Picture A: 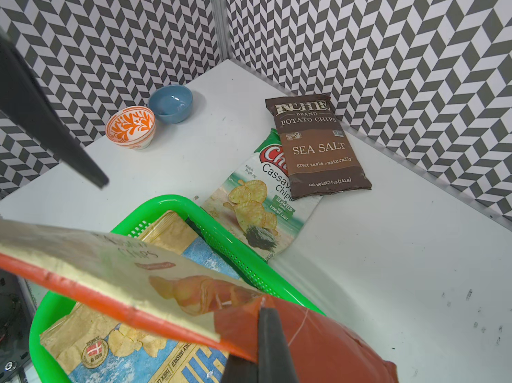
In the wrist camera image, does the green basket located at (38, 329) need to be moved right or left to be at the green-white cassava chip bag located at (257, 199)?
Right.

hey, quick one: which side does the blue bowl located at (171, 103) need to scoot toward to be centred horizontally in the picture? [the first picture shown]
Right.

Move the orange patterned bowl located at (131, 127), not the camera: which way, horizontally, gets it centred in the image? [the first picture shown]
Right.

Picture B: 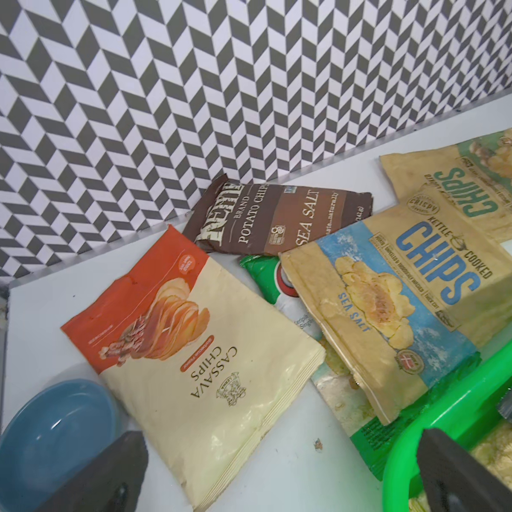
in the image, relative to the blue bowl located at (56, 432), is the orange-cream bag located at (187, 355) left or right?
Right.

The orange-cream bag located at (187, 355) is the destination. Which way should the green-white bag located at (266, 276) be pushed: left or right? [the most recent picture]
Left.

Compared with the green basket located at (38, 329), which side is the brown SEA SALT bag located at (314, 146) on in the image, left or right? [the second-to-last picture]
Right.

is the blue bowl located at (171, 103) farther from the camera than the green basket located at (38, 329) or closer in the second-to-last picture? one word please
Farther.

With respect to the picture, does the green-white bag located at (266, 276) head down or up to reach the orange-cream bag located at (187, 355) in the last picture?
Down.

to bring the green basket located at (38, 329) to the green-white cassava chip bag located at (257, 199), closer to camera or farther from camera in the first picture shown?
Farther.

